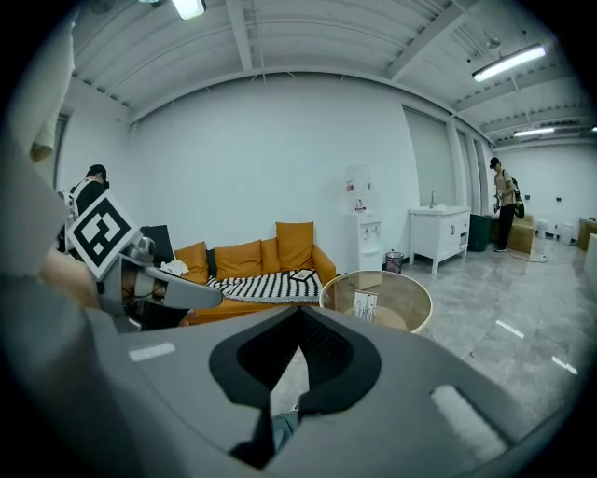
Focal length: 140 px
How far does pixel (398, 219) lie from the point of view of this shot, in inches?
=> About 62 in.
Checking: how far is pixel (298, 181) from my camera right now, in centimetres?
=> About 141 cm.
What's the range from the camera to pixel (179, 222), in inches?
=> About 52 in.
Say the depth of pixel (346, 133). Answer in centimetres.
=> About 136 cm.
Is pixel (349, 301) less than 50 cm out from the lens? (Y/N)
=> N.
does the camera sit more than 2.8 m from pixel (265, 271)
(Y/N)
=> N.
